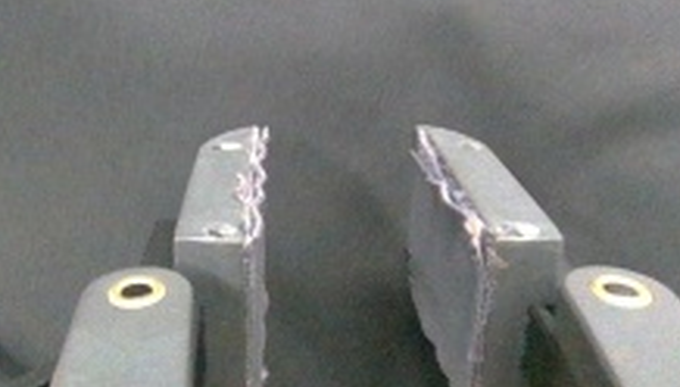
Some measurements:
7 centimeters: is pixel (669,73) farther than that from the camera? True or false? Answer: True.
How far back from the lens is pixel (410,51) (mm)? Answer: Estimated at 175 millimeters.
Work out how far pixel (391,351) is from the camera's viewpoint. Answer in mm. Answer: Approximately 134 millimeters.
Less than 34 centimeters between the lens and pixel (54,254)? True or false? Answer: True.
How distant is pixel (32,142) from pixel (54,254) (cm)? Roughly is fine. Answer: Straight line: 3 centimeters.
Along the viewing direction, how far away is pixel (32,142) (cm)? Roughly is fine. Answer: Around 17 centimeters.
